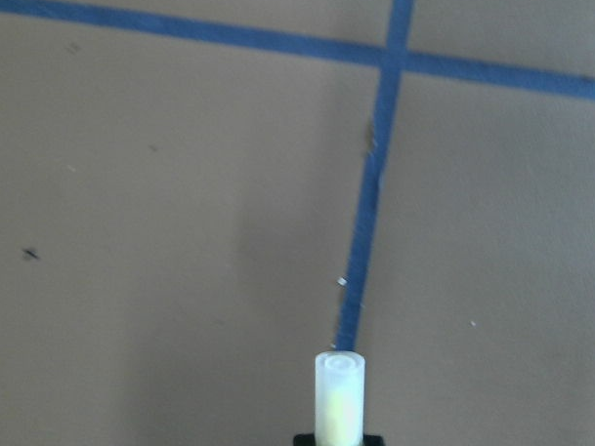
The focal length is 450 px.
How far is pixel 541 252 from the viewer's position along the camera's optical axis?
0.210 m

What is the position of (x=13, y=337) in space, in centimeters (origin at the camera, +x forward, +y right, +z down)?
(23.4, -14.7, 5.9)

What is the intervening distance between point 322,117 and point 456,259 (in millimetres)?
93

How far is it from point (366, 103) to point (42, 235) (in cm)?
17.6

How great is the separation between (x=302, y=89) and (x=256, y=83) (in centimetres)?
2.3

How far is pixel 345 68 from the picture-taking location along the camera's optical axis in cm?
21.5

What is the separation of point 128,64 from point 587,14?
21.9 cm

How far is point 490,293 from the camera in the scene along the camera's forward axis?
0.697ft

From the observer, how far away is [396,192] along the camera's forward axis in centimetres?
21.5

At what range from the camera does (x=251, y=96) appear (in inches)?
8.66

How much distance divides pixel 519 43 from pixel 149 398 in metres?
0.248

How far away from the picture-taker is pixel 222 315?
0.224 meters

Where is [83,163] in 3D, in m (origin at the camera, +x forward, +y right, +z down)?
(0.228, -0.108, -0.030)

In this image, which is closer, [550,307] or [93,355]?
[550,307]

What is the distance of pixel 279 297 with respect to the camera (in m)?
0.221

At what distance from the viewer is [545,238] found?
0.688 feet

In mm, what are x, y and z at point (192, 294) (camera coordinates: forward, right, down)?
(225, -52, 35)

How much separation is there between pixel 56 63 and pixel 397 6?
17.2 centimetres

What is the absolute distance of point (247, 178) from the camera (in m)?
0.221
